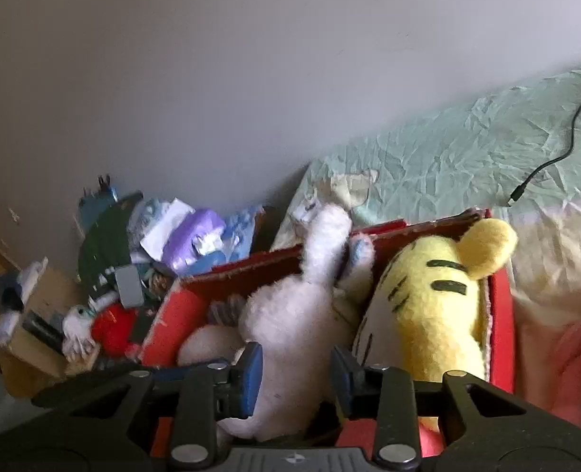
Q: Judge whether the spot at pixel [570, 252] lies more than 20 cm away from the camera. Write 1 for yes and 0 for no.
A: 1
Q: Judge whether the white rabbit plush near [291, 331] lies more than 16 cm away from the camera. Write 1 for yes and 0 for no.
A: 1
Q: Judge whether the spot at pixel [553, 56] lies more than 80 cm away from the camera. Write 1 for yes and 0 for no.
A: 0
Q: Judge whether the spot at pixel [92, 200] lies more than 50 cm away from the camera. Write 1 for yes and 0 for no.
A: 1
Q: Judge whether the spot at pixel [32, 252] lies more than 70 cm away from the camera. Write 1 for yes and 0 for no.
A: 1
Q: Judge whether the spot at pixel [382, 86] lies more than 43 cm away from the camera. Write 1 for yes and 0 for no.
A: 1
